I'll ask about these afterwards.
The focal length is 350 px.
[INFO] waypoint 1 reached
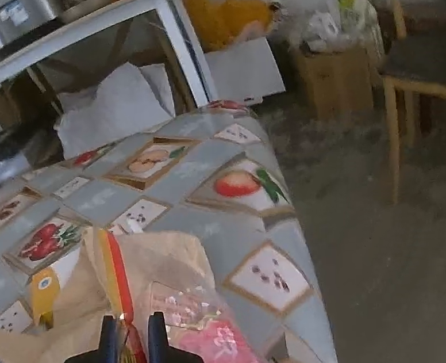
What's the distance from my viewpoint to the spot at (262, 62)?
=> 164.9 cm
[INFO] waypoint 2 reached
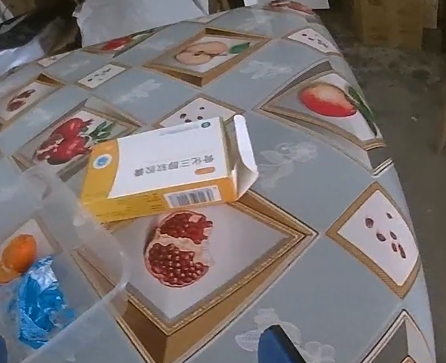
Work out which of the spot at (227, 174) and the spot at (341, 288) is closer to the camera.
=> the spot at (341, 288)
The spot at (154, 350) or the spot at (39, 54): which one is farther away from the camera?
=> the spot at (39, 54)
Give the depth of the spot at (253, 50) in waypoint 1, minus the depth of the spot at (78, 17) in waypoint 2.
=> 56.0 cm
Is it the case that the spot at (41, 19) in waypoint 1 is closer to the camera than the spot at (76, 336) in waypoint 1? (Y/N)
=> N
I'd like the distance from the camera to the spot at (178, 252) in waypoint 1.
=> 31.9 cm
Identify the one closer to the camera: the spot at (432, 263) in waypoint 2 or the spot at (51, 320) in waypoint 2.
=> the spot at (51, 320) in waypoint 2
